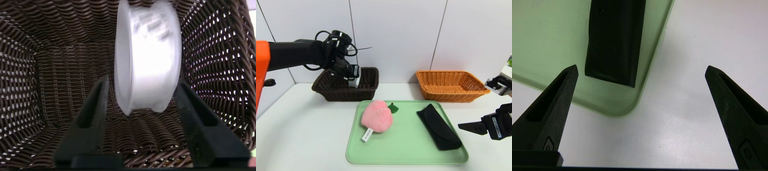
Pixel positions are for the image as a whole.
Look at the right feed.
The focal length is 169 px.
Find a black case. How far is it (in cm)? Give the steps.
Location: (614, 33)
Edges: (588, 30), (641, 36)
Apparent size = sqrt((641 - 588)^2 + (36 - 30)^2) = 53 px
Real size: about 6.7 cm
Distance = focal length * real size / apparent size = 169 * 6.7 / 53 = 21.4 cm
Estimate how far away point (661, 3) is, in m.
0.23
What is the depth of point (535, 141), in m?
0.06
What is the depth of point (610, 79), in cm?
22.3
